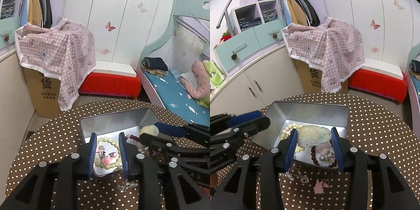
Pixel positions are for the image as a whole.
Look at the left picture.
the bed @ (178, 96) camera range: 0.981 meters
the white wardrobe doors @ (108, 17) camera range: 1.017 meters
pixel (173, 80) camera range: 1.269 meters
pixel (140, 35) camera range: 1.172 meters
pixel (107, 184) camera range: 0.150 meters
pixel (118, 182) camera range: 0.154 meters
